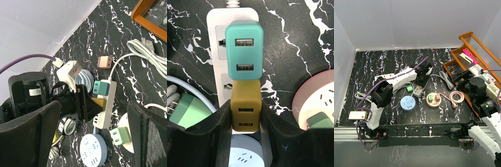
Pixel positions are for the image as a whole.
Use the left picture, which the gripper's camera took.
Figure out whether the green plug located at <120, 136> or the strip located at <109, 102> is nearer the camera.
the green plug

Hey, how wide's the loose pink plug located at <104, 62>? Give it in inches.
roughly 2.0 inches

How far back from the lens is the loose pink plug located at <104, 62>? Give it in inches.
roughly 19.1 inches

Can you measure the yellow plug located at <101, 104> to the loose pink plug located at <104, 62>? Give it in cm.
roughly 15.1 centimeters

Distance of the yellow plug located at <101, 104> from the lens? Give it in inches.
roughly 16.6 inches

